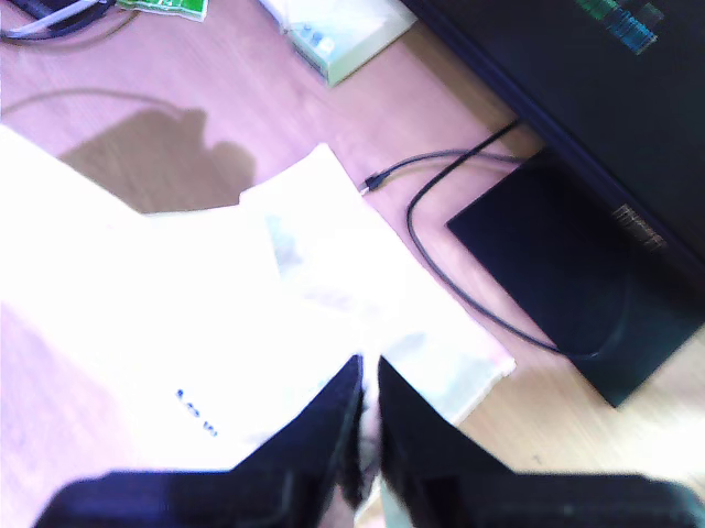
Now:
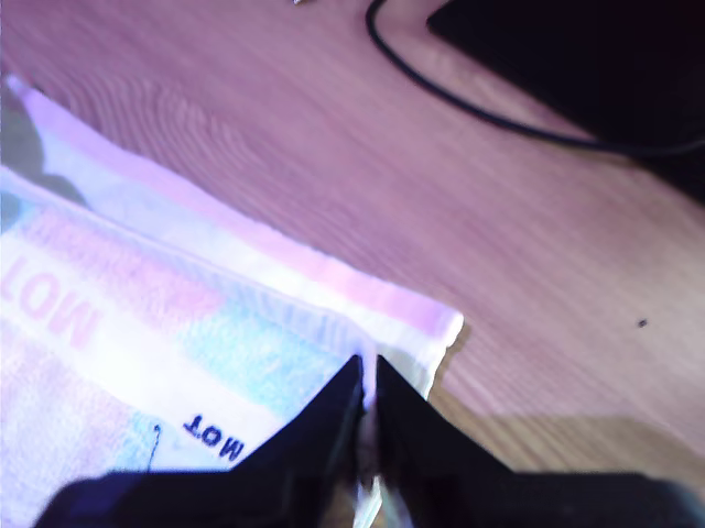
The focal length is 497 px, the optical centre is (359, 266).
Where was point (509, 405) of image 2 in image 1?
hidden
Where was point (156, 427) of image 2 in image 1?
hidden
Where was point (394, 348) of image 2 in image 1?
hidden
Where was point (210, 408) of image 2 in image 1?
hidden
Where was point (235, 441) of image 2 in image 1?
hidden
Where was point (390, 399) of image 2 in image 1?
on the gripper
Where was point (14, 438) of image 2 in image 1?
hidden
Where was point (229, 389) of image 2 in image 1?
hidden
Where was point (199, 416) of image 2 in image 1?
hidden
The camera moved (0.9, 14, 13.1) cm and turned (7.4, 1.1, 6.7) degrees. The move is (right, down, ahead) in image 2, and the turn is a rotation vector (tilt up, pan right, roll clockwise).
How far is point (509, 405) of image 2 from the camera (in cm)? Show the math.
In image 1: hidden, so can't triangulate
Depth ≈ 18.3 cm
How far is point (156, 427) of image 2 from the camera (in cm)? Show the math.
In image 1: hidden, so can't triangulate
Depth ≈ 17.1 cm
